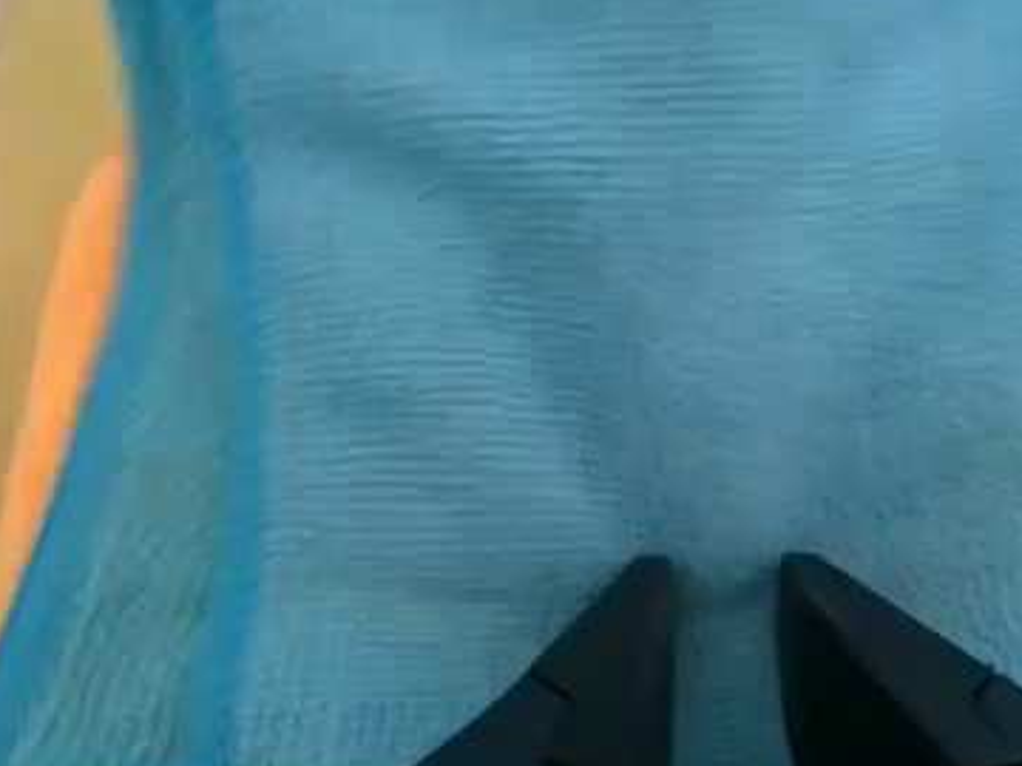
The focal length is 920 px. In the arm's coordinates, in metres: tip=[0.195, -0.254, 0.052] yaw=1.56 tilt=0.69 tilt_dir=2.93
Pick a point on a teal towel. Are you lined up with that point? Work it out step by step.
Teal towel: at (705, 509)
Going straight down, the gripper lands at: (713, 610)
Error right in the image ≈ -0.001 m
Error up in the image ≈ 0.012 m
Image right, in the arm's axes = (cos(yaw), sin(yaw)) = (cos(1.56), sin(1.56)) = (0.011, 1.000)
Image up, in the arm's axes = (-sin(yaw), cos(yaw)) = (-1.000, 0.011)
Move = error right × image right + error up × image up = -0.001 × (0.011, 1.000) + 0.012 × (-1.000, 0.011) = (-0.012, -0.001) m
Target = tip + move = (0.195, -0.254) + (-0.012, -0.001) = (0.183, -0.255) m
Distance to move = √((-0.012)² + (-0.001)²) = 0.012 m
Lined up (within 0.02 m)? 0.012 < 0.02, so yes
